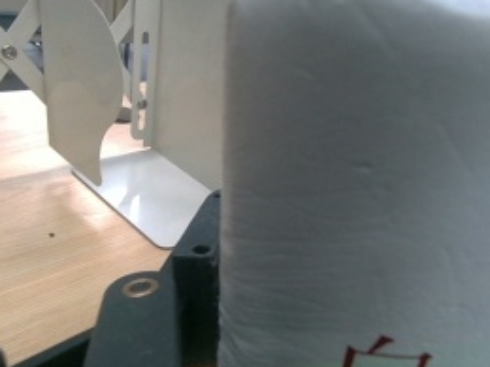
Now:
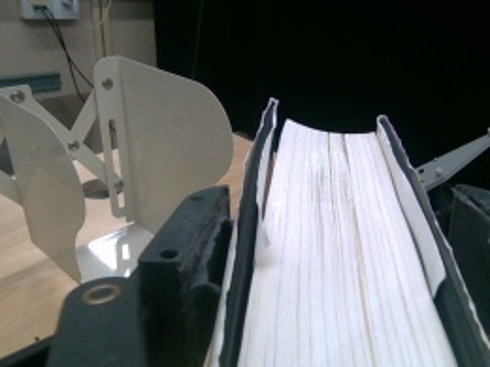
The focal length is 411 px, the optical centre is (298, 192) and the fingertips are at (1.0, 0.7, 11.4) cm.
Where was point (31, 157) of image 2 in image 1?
[61, 54]
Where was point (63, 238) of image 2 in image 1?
[85, 146]
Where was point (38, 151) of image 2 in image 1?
[70, 48]
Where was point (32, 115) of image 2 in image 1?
out of view
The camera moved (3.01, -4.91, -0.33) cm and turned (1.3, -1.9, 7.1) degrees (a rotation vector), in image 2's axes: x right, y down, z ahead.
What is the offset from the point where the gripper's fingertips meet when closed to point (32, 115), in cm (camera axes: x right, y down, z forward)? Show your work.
Match in image 1: out of view, so can't triangulate
Estimated depth: about 26.2 cm
Right of the camera: about -17.1 cm
Down from the camera: about -5.0 cm
Offset = (right, down, depth) - fingertips = (-17.1, -5.0, 26.2) - (1.0, 0.7, 11.4) = (-18.1, -5.7, 14.8) cm
Between the fingers? no
